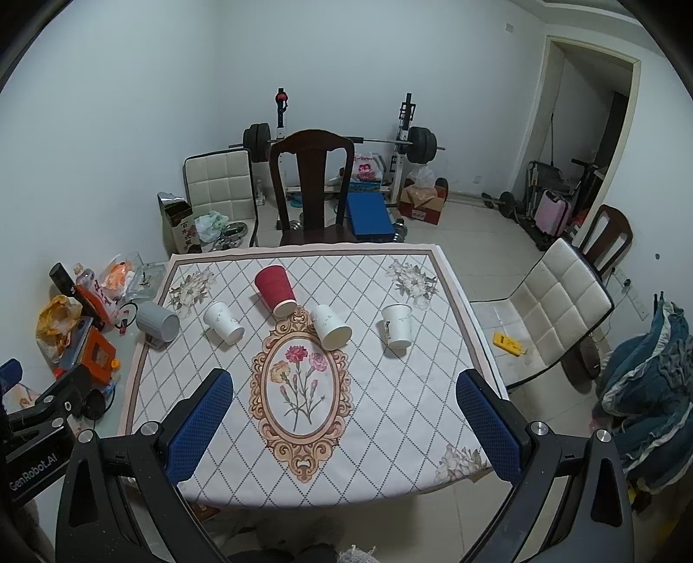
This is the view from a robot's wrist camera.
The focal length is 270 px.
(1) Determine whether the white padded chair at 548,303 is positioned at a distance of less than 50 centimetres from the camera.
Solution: no
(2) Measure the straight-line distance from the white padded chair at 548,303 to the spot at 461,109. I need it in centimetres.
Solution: Approximately 208.8 centimetres.
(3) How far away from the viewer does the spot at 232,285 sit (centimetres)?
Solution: It's roughly 71.3 centimetres from the lens.
